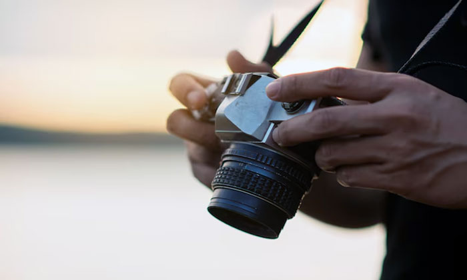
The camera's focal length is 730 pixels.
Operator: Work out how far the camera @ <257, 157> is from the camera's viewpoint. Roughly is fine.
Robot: ~503 mm
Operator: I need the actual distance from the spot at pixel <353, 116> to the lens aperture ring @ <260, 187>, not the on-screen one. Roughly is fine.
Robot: ~93 mm
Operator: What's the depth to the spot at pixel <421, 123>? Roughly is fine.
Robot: ~434 mm
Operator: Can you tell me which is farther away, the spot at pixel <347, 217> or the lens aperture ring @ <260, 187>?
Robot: the spot at pixel <347, 217>
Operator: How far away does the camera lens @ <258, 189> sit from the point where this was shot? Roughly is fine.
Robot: ~499 mm
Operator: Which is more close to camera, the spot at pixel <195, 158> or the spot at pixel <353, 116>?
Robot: the spot at pixel <353, 116>
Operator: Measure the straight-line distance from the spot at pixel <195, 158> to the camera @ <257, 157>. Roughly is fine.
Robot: ~157 mm
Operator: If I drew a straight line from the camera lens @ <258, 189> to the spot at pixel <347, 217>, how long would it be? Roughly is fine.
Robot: ~171 mm
